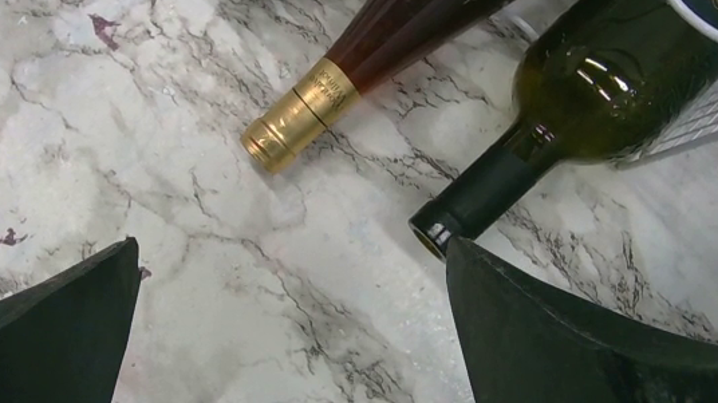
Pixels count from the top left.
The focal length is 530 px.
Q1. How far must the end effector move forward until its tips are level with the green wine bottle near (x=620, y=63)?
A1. About 112 mm.

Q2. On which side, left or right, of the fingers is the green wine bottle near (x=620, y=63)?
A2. Right.

